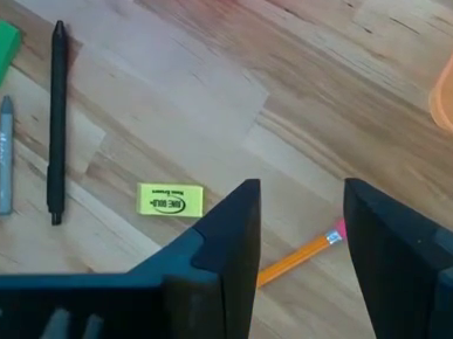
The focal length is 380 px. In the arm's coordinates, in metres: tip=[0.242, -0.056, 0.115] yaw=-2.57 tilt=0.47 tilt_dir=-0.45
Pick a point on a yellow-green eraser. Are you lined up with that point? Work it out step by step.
Yellow-green eraser: at (165, 199)
Where the gripper would land: (342, 168)
Error right in the image ~ -0.114 m
Error up in the image ~ -0.022 m
Image right, in the arm's axes = (cos(yaw), sin(yaw)) = (cos(-2.57), sin(-2.57)) = (-0.841, -0.541)
Image up, in the arm's axes = (-sin(yaw), cos(yaw)) = (0.541, -0.841)
Move = error right * image right + error up * image up = -0.114 * (-0.841, -0.541) + (-0.022) * (0.541, -0.841) = (0.084, 0.080) m
Goal = tip + move = (0.242, -0.056) + (0.084, 0.080) = (0.326, 0.024) m
Length of the move = sqrt(0.084**2 + 0.080**2) = 0.116 m
Lined up (within 0.02 m)? 0.116 >= 0.02, so no
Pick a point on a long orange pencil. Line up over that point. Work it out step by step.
Long orange pencil: at (335, 235)
Where the gripper would land: (342, 168)
Error right in the image ~ -0.004 m
Error up in the image ~ -0.040 m
Image right, in the arm's axes = (cos(yaw), sin(yaw)) = (cos(-2.57), sin(-2.57)) = (-0.841, -0.541)
Image up, in the arm's axes = (-sin(yaw), cos(yaw)) = (0.541, -0.841)
Move = error right * image right + error up * image up = -0.004 * (-0.841, -0.541) + (-0.040) * (0.541, -0.841) = (-0.018, 0.036) m
Goal = tip + move = (0.242, -0.056) + (-0.018, 0.036) = (0.224, -0.020) m
Length of the move = sqrt((-0.018)**2 + 0.036**2) = 0.040 m
Already lined up (within 0.02 m)? 0.040 >= 0.02, so no
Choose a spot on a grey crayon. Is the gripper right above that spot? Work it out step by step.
Grey crayon: at (7, 106)
Where the gripper would land: (342, 168)
Error right in the image ~ -0.243 m
Error up in the image ~ 0.041 m
Image right, in the arm's axes = (cos(yaw), sin(yaw)) = (cos(-2.57), sin(-2.57)) = (-0.841, -0.541)
Image up, in the arm's axes = (-sin(yaw), cos(yaw)) = (0.541, -0.841)
Move = error right * image right + error up * image up = -0.243 * (-0.841, -0.541) + 0.041 * (0.541, -0.841) = (0.227, 0.097) m
Goal = tip + move = (0.242, -0.056) + (0.227, 0.097) = (0.469, 0.041) m
Length of the move = sqrt(0.227**2 + 0.097**2) = 0.247 m
Lined up (within 0.02 m)? 0.247 >= 0.02, so no
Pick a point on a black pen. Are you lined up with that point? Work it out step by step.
Black pen: at (59, 68)
Where the gripper would land: (342, 168)
Error right in the image ~ -0.197 m
Error up in the image ~ 0.069 m
Image right, in the arm's axes = (cos(yaw), sin(yaw)) = (cos(-2.57), sin(-2.57)) = (-0.841, -0.541)
Image up, in the arm's axes = (-sin(yaw), cos(yaw)) = (0.541, -0.841)
Move = error right * image right + error up * image up = -0.197 * (-0.841, -0.541) + 0.069 * (0.541, -0.841) = (0.203, 0.049) m
Goal = tip + move = (0.242, -0.056) + (0.203, 0.049) = (0.445, -0.007) m
Length of the move = sqrt(0.203**2 + 0.049**2) = 0.209 m
Lined up (within 0.02 m)? 0.209 >= 0.02, so no
